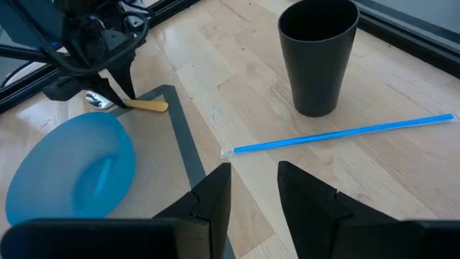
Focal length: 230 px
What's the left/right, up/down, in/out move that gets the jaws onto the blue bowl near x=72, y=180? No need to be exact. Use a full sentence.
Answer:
From the current fingertip position, the blue bowl near x=72, y=180 is reached by moving 26 cm left, 14 cm down and 21 cm forward.
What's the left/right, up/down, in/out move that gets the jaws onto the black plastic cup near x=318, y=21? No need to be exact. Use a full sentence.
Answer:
From the current fingertip position, the black plastic cup near x=318, y=21 is reached by moving 9 cm right, 8 cm up and 20 cm forward.
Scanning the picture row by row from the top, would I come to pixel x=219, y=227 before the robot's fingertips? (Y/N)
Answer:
N.
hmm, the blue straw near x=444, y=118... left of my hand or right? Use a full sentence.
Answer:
To line up with the blue straw near x=444, y=118, the gripper must shift right.
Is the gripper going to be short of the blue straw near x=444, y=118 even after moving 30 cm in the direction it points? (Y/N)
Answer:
N
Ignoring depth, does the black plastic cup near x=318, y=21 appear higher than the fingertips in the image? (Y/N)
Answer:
Y.
